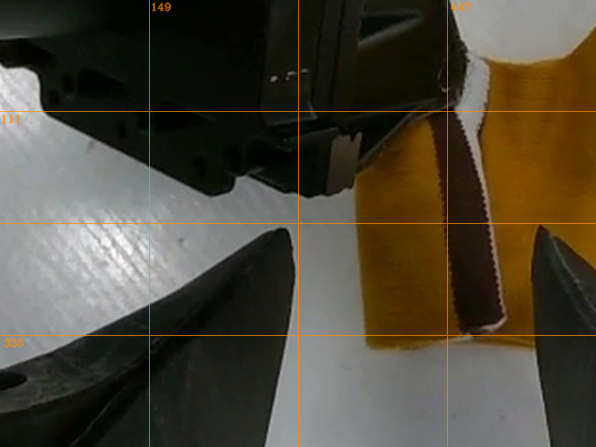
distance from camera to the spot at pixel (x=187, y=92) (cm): 11.3
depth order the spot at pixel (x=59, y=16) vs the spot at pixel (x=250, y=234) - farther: spot at pixel (x=250, y=234)
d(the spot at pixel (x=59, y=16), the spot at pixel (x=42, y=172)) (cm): 13.0
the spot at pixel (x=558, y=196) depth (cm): 20.4
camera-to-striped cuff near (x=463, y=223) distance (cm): 19.9
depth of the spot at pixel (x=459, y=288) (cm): 19.9
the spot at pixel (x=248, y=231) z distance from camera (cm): 21.6
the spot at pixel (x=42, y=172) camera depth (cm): 22.0
